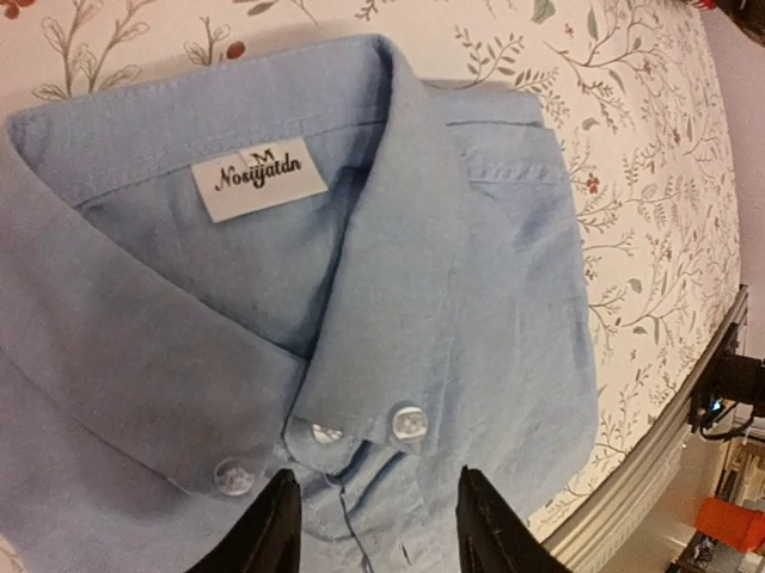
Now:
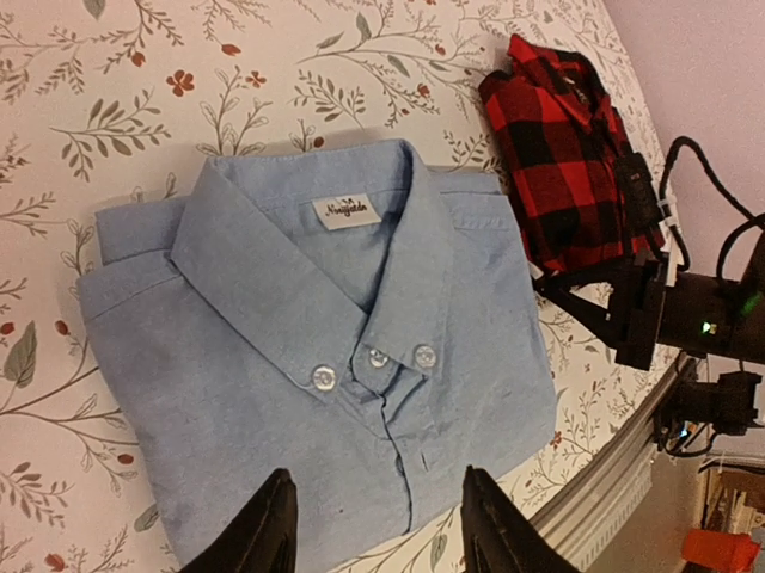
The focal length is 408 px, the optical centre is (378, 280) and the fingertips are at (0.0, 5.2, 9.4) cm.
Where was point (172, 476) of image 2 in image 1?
out of view
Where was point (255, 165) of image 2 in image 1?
[90, 110]
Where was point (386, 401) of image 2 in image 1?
[346, 487]
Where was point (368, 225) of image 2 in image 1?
[303, 198]
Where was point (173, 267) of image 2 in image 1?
out of view
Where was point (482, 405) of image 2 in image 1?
[499, 454]
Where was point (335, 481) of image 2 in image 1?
out of view
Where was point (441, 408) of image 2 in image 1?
[436, 480]
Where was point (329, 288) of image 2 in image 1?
[223, 331]
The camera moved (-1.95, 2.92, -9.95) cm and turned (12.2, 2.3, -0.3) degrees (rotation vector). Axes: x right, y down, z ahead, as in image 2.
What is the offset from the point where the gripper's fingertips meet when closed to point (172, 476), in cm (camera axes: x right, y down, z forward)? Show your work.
In image 1: out of view, so can't triangulate
Depth ≈ 15.0 cm
Right of the camera ≈ -9.1 cm
Down from the camera ≈ 8.6 cm
Offset = (right, down, depth) - fingertips = (-9.1, 8.6, 15.0) - (0.0, 5.2, 9.4) = (-9.1, 3.4, 5.6) cm
Would closing now pinch that exact spot? no
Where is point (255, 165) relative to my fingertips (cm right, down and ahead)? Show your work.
In image 1: (90, 110)
Lens distortion: too large to triangulate
Depth ≈ 18.6 cm
Right of the camera ≈ -6.0 cm
Down from the camera ≈ -5.6 cm
Offset = (right, down, depth) - fingertips = (-6.0, -5.6, 18.6) - (0.0, 5.2, 9.4) = (-6.0, -10.8, 9.2) cm
Would closing now pinch that exact spot? no
